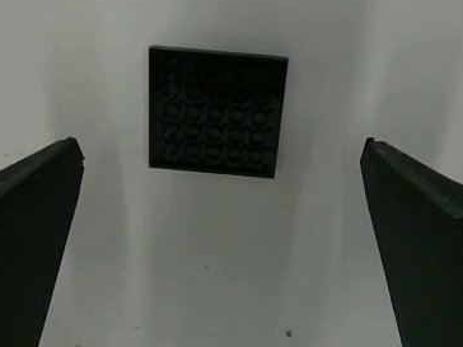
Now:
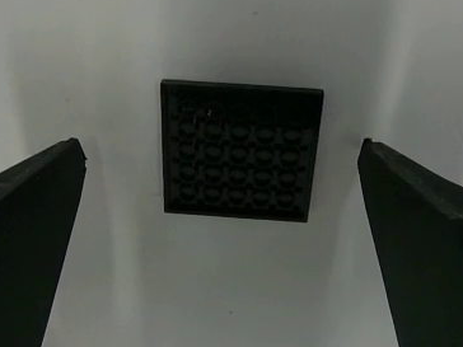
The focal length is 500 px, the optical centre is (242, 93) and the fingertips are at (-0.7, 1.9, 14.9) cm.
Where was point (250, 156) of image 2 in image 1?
[225, 116]
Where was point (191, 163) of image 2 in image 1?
[174, 122]
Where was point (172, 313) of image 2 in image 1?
[154, 267]
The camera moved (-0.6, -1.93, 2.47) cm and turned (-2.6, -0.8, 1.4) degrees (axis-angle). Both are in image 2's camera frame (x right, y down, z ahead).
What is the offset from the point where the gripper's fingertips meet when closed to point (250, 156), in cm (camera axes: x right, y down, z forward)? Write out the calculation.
In image 1: (225, 116)
Lens distortion: small
With the camera's turn undone = (225, 116) rotated by (2.6, 0.8, -1.4) degrees = (232, 94)
Shift in y = 94 - 156 = -62 px
Pixels from centre = 94 - 93 = 1 px
Depth = (focal length * move down - pixels from centre * move ahead) / shift = (500 * (-1.93) - 1 * 2.47) / (-62) = (-965 - 2.47) / (-62) = -967.47 / (-62) = 15.6 cm
Right of the camera = (x - centre x) * depth / focal length = (250 - 242) * 15.6 / 500 = 0.2 cm
Down from the camera = (y - centre y) * depth / focal length = (156 - 93) * 15.6 / 500 = 2.0 cm
From the fingertips = (right, down, depth) - fingertips = (0.2, 2.0, 15.6) - (-0.7, 1.9, 14.9) = (0.9, 0.1, 0.7) cm
Would closing now pinch that exact spot? yes
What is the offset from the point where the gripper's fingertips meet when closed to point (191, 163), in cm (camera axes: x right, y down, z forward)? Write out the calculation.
In image 1: (174, 122)
Lens distortion: small
With the camera's turn undone = (174, 122) rotated by (2.6, 0.8, -1.4) degrees = (182, 101)
Shift in y = 101 - 163 = -62 px
Pixels from centre = 101 - 93 = 8 px
Depth = (focal length * move down - pixels from centre * move ahead) / shift = (500 * (-1.93) - 8 * 2.47) / (-62) = (-965 - 19.76) / (-62) = -984.76 / (-62) = 15.9 cm
Right of the camera = (x - centre x) * depth / focal length = (191 - 242) * 15.9 / 500 = -1.6 cm
Down from the camera = (y - centre y) * depth / focal length = (163 - 93) * 15.9 / 500 = 2.2 cm
From the fingertips = (right, down, depth) - fingertips = (-1.6, 2.2, 15.9) - (-0.7, 1.9, 14.9) = (-0.9, 0.3, 1.0) cm
Would closing now pinch that exact spot? yes
